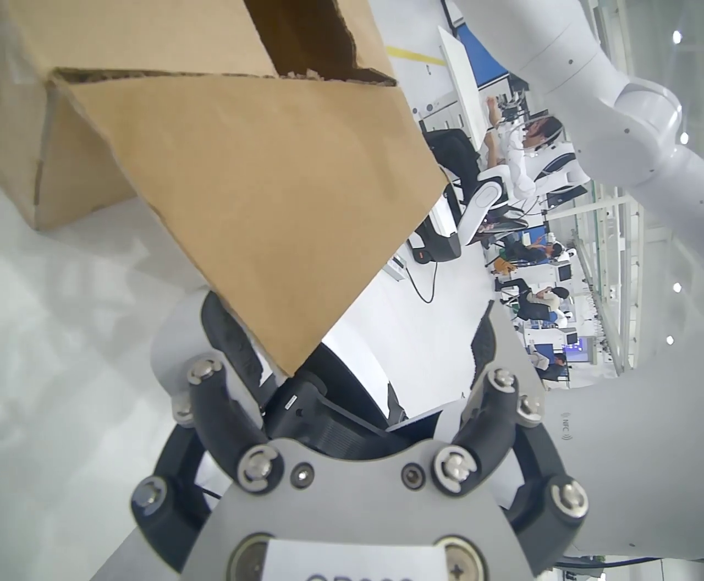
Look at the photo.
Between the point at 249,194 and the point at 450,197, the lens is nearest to the point at 249,194.
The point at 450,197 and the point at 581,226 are four hundred seventy-nine centimetres apart.
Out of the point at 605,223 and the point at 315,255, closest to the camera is the point at 315,255.
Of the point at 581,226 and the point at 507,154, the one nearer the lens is the point at 507,154.
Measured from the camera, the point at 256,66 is thirteen centimetres away.
